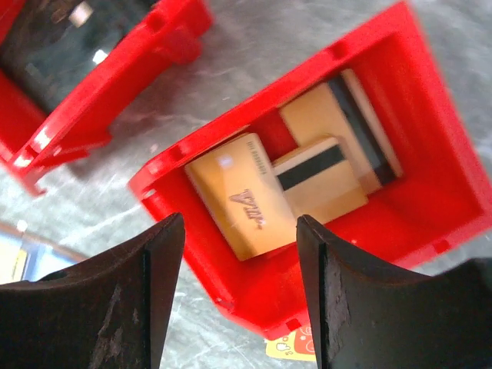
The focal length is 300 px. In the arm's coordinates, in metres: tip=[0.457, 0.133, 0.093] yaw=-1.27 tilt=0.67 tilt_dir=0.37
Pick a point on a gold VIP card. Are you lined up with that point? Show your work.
Gold VIP card: at (236, 184)
Spot straight below the gripper: (252, 185)
Gap right in the picture ~ -0.011 m
Gap up in the picture ~ 0.000 m
Picture right, in the arm's axes = (cos(yaw), sin(yaw)) = (cos(-1.27), sin(-1.27)) = (0.296, -0.955)
Picture up, in the arm's axes = (-sin(yaw), cos(yaw)) = (0.955, 0.296)
Move = gap right * picture right + gap up * picture up = -0.011 * (0.296, -0.955) + 0.000 * (0.955, 0.296) = (-0.003, 0.011) m
Target = tip + move = (0.457, 0.133) + (-0.003, 0.011) = (0.454, 0.144) m
Distance to move = sqrt((-0.003)**2 + 0.011**2) = 0.011 m
Lined up (within 0.02 m)? 0.011 < 0.02, so yes
